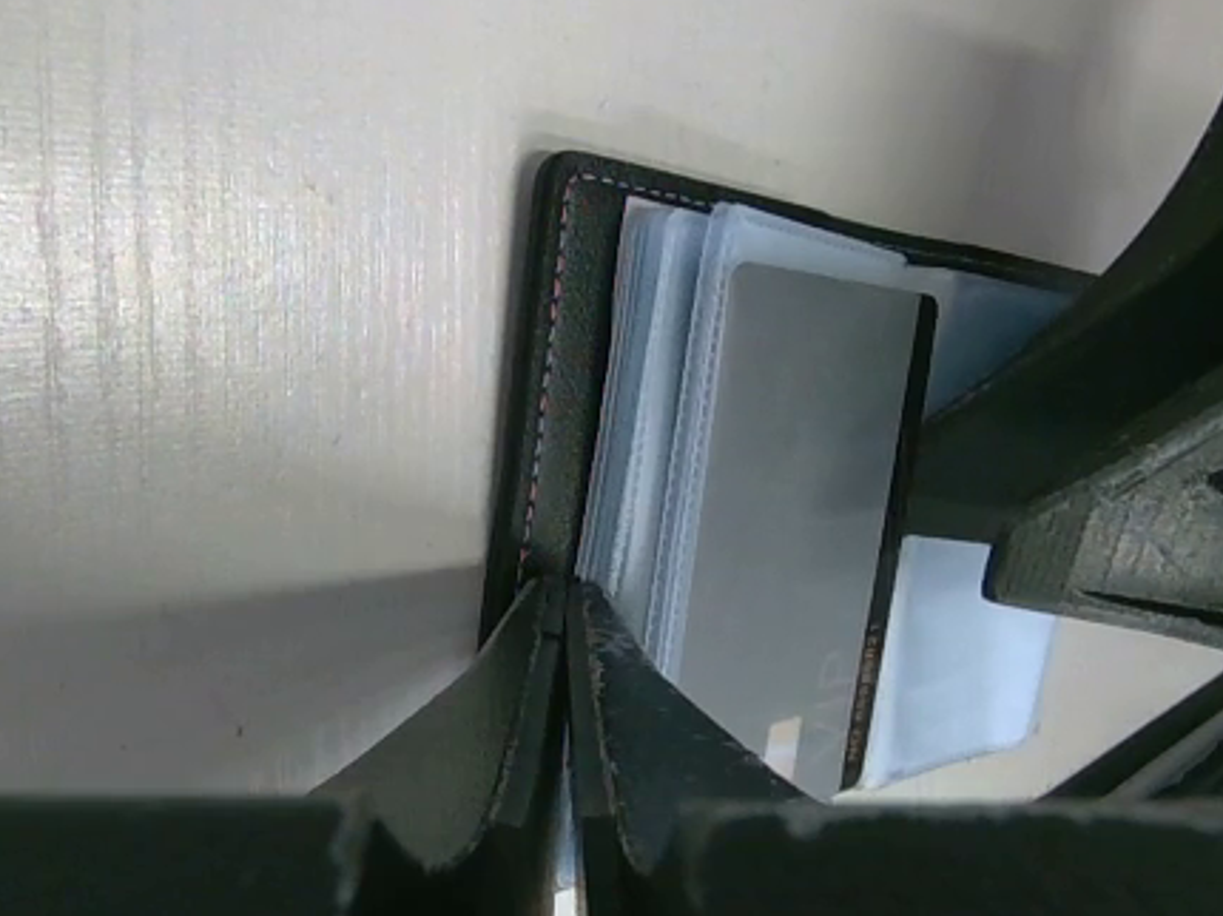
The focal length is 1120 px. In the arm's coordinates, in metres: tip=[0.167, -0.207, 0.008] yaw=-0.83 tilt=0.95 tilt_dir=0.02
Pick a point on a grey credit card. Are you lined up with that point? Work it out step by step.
Grey credit card: at (823, 357)
Going straight down, the gripper lands at: (558, 601)
Offset right in the picture ≈ 0.039 m
Offset up in the picture ≈ 0.031 m
Picture right, in the arm's axes = (cos(yaw), sin(yaw)) = (cos(-0.83), sin(-0.83)) = (0.675, -0.738)
Picture up, in the arm's axes = (-sin(yaw), cos(yaw)) = (0.738, 0.675)
Move = offset right · picture right + offset up · picture up = 0.039 · (0.675, -0.738) + 0.031 · (0.738, 0.675) = (0.049, -0.008) m
Target = tip + move = (0.167, -0.207) + (0.049, -0.008) = (0.216, -0.215) m
Length of the move = √(0.049² + (-0.008)²) = 0.050 m
Lined up (within 0.02 m)? 0.050 ≥ 0.02, so no
